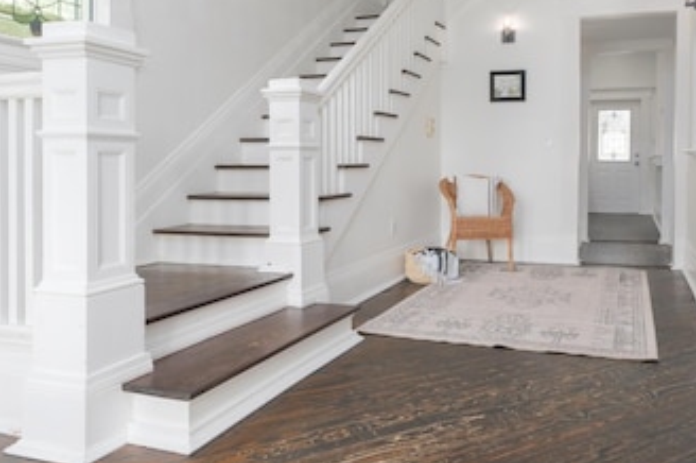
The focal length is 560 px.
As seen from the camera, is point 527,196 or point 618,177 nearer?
point 527,196

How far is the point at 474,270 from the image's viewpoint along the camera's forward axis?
4.80 m

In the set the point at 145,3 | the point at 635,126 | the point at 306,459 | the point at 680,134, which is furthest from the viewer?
the point at 635,126

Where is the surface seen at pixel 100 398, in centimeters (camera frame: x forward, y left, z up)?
(211, 76, -52)

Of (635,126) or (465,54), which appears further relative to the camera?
(635,126)

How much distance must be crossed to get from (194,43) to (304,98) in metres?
1.31

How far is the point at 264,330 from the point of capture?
2723mm

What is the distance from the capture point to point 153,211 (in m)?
3.69

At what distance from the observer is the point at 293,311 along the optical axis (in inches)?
119

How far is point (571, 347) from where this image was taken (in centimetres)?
277

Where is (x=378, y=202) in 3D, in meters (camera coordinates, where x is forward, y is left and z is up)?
(4.23, -0.26, 0.23)

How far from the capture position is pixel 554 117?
16.2 feet

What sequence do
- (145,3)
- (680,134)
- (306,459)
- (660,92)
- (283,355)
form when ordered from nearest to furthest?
(306,459) → (283,355) → (145,3) → (680,134) → (660,92)

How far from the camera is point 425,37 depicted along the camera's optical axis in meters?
5.02

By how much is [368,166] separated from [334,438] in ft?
7.22

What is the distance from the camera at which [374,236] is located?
419cm

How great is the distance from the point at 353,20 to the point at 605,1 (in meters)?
2.48

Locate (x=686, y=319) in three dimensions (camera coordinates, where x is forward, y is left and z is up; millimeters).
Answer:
(3156, -2082, -553)

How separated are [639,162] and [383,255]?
256 inches

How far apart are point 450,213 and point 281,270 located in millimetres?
2319

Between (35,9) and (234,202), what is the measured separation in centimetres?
142

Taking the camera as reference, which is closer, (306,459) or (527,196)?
(306,459)

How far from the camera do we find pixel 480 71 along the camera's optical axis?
5.25 m
